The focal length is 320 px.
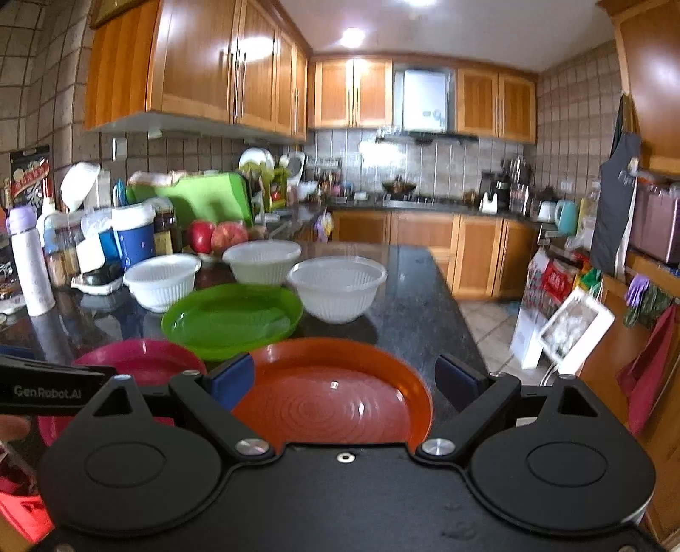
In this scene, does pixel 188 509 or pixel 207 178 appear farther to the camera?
pixel 207 178

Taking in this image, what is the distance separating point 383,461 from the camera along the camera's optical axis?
0.05 meters

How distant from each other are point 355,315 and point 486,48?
2868 mm

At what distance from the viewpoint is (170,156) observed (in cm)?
137.7

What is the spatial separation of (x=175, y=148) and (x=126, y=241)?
4.100 ft

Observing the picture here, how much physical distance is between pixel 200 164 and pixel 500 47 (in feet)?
8.39

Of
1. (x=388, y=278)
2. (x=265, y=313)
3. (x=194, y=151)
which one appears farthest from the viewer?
(x=194, y=151)

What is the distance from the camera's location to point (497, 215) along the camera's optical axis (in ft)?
8.38

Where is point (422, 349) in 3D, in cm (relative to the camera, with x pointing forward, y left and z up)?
(36.0, -8.8, -8.4)

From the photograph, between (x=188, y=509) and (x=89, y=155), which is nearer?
(x=188, y=509)

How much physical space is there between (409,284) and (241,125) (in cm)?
137.4

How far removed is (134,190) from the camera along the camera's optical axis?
79.5cm

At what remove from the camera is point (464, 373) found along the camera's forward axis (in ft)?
0.33

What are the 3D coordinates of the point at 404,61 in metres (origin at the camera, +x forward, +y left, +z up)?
(2.466, -0.535, 2.065)

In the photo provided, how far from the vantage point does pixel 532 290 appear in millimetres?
2306

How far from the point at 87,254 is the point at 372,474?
0.68 metres

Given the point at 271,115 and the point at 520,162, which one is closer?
the point at 271,115

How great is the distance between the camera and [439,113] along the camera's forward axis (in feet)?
8.63

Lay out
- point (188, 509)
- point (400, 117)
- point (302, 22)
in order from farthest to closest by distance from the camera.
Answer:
point (400, 117)
point (302, 22)
point (188, 509)

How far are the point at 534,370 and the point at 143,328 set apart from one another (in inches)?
85.00

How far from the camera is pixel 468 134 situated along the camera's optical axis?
254.1 cm

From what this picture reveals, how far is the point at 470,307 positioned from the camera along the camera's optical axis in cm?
277.3

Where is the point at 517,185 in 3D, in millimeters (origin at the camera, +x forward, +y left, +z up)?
(2576, -1587, 875)
